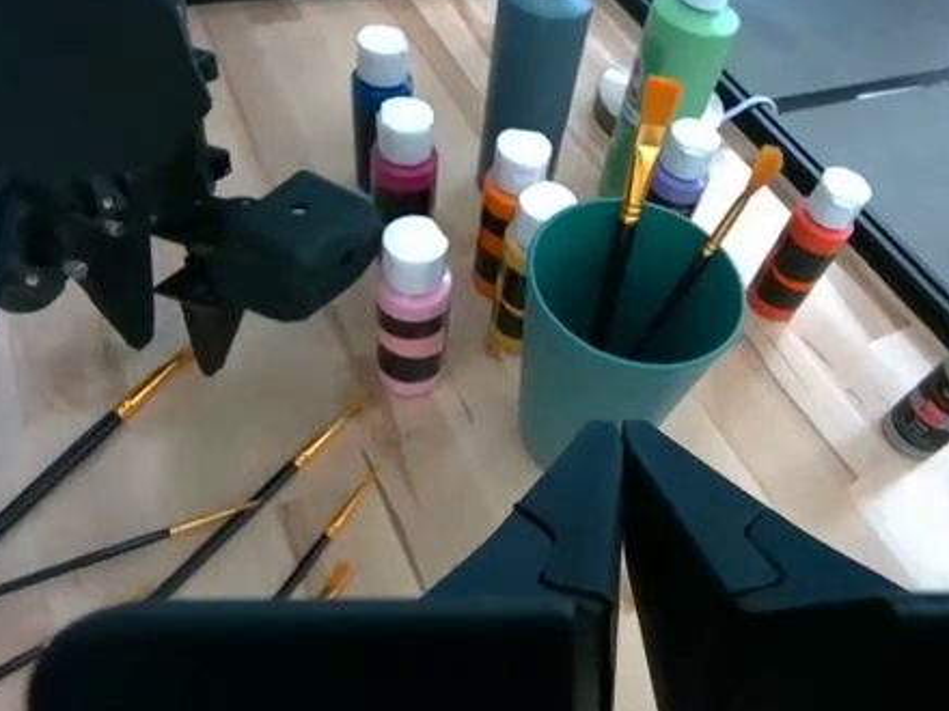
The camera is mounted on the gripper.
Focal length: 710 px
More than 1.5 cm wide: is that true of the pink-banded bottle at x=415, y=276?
Yes
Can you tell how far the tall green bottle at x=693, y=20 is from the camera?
Approximately 36.8 cm
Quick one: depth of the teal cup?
Approximately 26.7 cm
